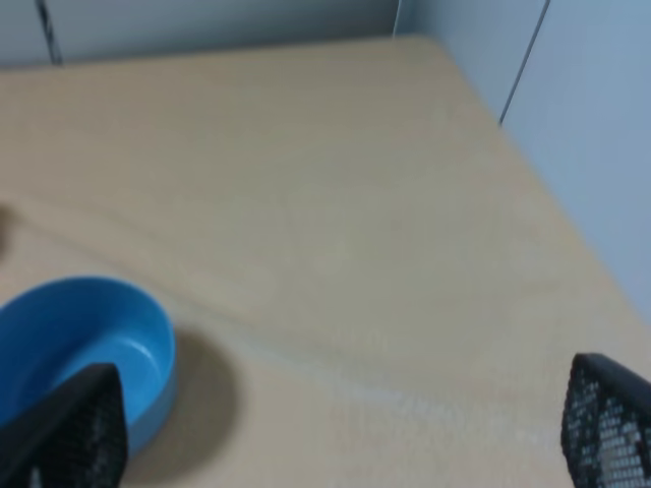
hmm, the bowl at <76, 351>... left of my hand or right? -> left
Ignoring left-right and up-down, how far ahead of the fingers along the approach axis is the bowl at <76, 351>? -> 257 millimeters
